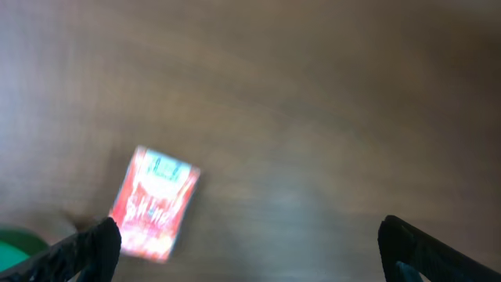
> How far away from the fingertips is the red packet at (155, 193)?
0.127 meters
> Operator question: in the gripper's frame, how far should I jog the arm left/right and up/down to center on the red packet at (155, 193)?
0.074 meters left, 0.051 meters down
